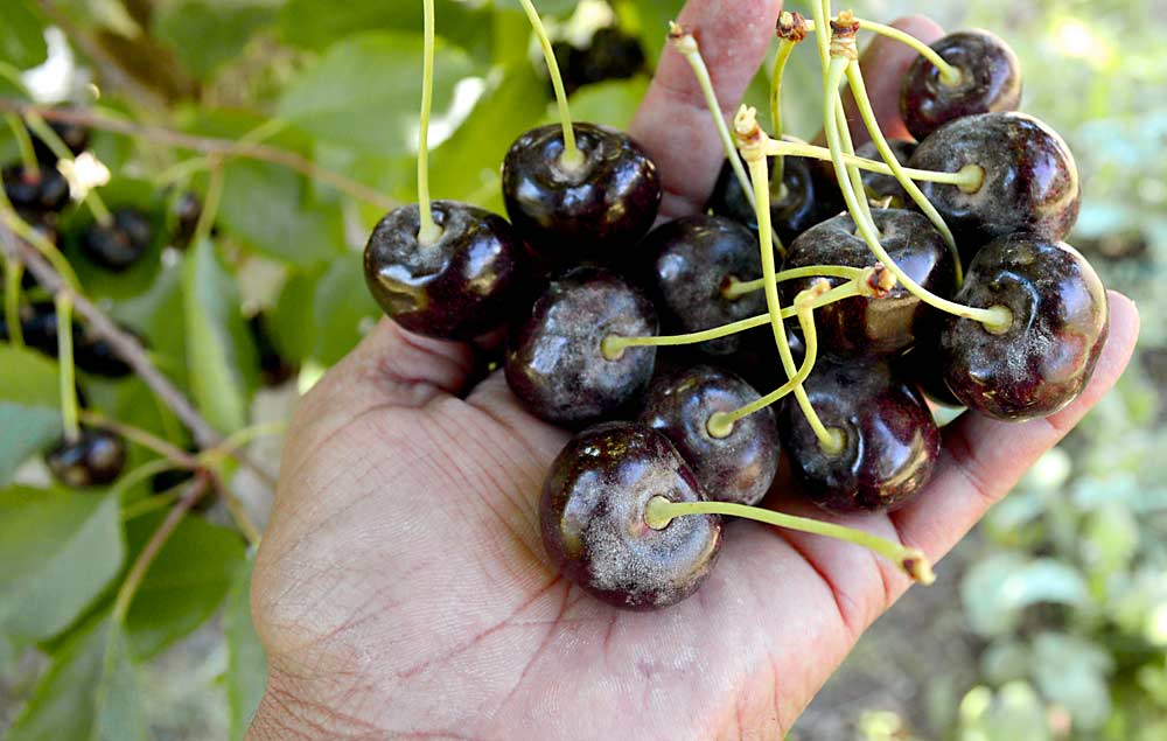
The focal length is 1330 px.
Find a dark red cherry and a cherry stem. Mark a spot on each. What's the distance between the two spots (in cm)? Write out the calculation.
Dark red cherry: pixel (619, 523), depth ~ 18.8 cm
Cherry stem: pixel (769, 272), depth ~ 17.9 cm
Offset in the image plane ~ 4.0 cm
Depth offset = 18.8 - 17.9 = 0.9 cm
Total distance = sqrt(offset in the image plane**2 + depth offset**2) = sqrt(4.0**2 + 0.9**2) = 4.1 cm
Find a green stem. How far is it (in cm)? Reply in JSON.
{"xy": [798, 524], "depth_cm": 17.2}
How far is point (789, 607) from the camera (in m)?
0.213
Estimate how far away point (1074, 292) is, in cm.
18.7
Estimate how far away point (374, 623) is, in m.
0.200
